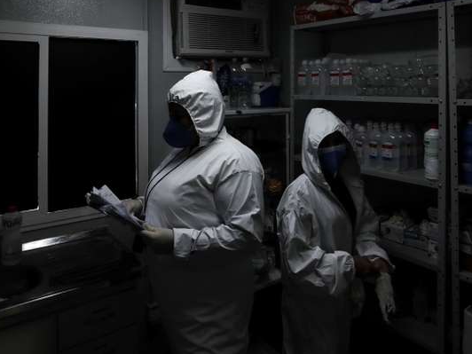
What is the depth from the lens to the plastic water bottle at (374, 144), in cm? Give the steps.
Edges: (374, 123), (372, 166)
Real size across the line of sight ≈ 23.4 cm
Size in pixels = √((374 - 372)² + (166 - 123)²) = 43 px
Focal length ≈ 410 px
Depth = focal length · real size / size in pixels = 410 · 23.4 / 43 = 223.1 cm
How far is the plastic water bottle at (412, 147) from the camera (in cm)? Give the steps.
Edges: (410, 125), (413, 169)
Real size across the line of sight ≈ 23.8 cm
Size in pixels = √((413 - 410)² + (169 - 125)²) = 44 px
Depth = focal length · real size / size in pixels = 410 · 23.8 / 44 = 221.8 cm
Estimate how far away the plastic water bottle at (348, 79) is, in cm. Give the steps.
Edges: (347, 58), (348, 95)
Real size across the line of sight ≈ 21.0 cm
Size in pixels = √((348 - 347)² + (95 - 58)²) = 37 px
Depth = focal length · real size / size in pixels = 410 · 21.0 / 37 = 232.7 cm
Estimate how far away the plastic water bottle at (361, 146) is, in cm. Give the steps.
Edges: (357, 123), (363, 164)
Real size across the line of sight ≈ 23.6 cm
Size in pixels = √((363 - 357)² + (164 - 123)²) = 41 px
Depth = focal length · real size / size in pixels = 410 · 23.6 / 41 = 236.0 cm
